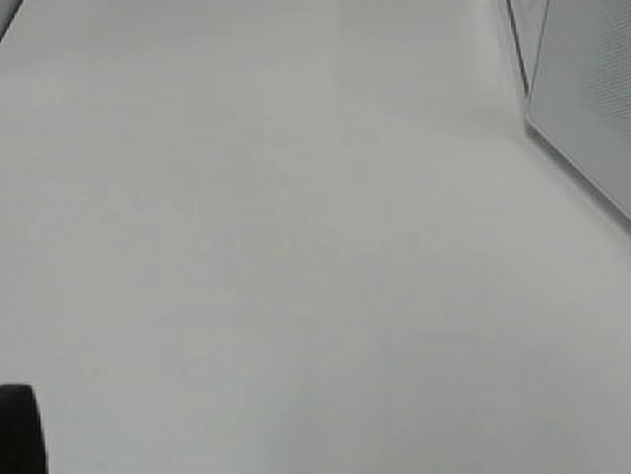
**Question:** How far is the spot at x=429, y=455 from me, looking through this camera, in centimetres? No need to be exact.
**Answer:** 37

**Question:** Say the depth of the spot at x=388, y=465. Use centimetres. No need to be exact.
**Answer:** 37

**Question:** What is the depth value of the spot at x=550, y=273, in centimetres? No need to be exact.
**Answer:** 44

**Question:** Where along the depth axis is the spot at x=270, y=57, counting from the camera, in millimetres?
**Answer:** 597

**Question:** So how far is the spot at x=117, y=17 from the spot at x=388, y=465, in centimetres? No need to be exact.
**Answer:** 43

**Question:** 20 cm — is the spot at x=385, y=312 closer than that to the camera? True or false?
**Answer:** false

